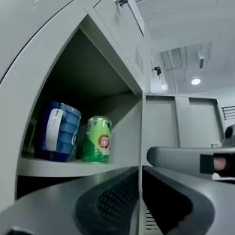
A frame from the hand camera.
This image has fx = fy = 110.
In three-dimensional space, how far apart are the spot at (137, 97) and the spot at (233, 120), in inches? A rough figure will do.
Looks like 252 in.
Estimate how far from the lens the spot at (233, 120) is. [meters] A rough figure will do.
It's roughly 3.73 m from the lens.
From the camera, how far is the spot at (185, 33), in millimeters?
It's 1188 mm away.
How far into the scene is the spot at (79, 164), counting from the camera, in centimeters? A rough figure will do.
Roughly 18 cm.
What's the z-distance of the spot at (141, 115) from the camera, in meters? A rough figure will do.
Somewhere near 0.32 m.
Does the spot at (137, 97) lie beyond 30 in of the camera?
no
